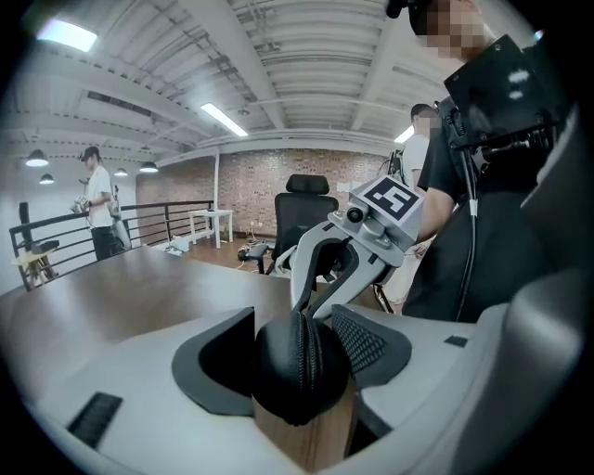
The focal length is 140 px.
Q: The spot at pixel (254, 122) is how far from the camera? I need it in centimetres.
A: The depth is 294.8 cm.
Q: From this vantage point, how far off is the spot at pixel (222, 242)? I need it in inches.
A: Maybe 124.6 in.
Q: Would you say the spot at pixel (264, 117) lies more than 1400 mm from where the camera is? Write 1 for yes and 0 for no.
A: 1
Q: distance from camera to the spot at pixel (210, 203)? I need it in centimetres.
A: It's roughly 368.2 cm from the lens.
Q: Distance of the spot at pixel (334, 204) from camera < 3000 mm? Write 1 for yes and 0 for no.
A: 1
